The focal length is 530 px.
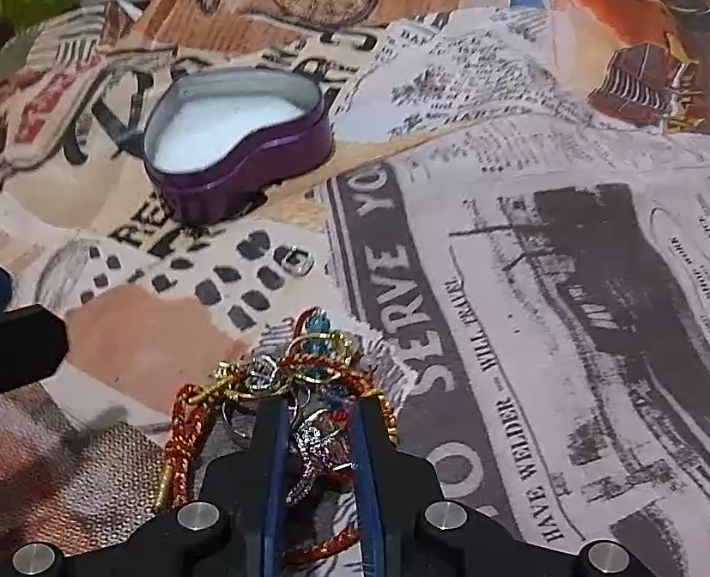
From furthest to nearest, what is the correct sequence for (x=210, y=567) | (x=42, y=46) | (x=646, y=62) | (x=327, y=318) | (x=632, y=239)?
(x=42, y=46) > (x=646, y=62) > (x=632, y=239) > (x=327, y=318) > (x=210, y=567)

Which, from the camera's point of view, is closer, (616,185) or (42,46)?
(616,185)

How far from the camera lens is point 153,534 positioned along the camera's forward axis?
71 millimetres

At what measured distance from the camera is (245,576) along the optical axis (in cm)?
6.8

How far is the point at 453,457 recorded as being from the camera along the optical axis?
0.133 meters

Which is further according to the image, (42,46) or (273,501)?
(42,46)

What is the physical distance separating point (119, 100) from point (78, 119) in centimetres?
3.2

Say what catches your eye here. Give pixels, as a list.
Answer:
- jewelry (300, 403)

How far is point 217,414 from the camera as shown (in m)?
0.144

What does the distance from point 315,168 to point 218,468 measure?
0.683ft

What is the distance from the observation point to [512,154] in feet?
0.730

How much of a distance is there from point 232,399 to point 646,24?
0.570 metres

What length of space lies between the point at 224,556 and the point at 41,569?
0.092 feet

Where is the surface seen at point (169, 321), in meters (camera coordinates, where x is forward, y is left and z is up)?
(0.168, 0.061, -0.011)

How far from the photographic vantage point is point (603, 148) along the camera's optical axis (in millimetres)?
247

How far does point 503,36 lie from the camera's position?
0.369 m

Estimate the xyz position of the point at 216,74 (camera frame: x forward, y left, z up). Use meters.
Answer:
(0.294, 0.082, 0.129)

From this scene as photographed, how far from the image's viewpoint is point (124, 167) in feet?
0.971
